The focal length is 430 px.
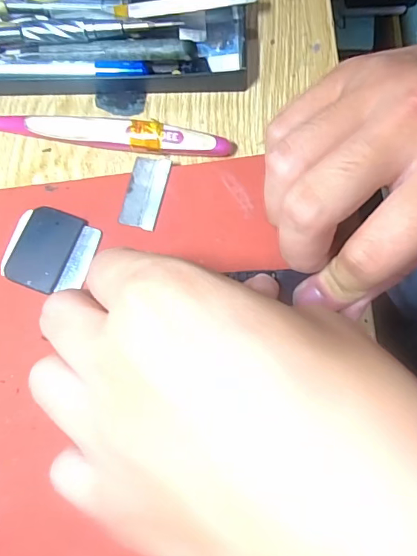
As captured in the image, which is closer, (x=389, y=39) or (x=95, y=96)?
(x=95, y=96)

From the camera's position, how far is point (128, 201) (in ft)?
0.71

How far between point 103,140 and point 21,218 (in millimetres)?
58

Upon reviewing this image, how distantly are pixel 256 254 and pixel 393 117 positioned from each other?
0.282 ft

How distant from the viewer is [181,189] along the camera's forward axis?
22.0 cm

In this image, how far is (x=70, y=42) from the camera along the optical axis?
232 mm

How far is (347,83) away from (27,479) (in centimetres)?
20.9

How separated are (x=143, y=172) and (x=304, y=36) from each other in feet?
0.43

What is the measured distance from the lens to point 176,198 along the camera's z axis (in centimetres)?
21.8

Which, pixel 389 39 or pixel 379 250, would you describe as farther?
pixel 389 39

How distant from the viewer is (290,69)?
24.9cm

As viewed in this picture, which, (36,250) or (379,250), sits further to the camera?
(36,250)

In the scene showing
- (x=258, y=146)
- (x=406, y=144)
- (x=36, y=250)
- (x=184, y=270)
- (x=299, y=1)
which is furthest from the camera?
(x=299, y=1)

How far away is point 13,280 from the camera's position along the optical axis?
0.665 feet

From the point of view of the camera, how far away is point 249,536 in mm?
95

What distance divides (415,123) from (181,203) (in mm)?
111

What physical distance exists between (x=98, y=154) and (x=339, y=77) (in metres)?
0.13

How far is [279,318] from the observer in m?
0.11

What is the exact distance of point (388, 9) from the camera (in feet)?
2.14

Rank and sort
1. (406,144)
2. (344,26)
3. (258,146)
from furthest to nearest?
(344,26) → (258,146) → (406,144)

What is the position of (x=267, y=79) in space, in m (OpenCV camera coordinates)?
(0.034, -0.113, 0.248)

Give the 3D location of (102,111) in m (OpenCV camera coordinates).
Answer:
(-0.059, -0.093, 0.242)

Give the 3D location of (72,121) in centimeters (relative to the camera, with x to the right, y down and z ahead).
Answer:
(-7.2, -8.2, 22.7)
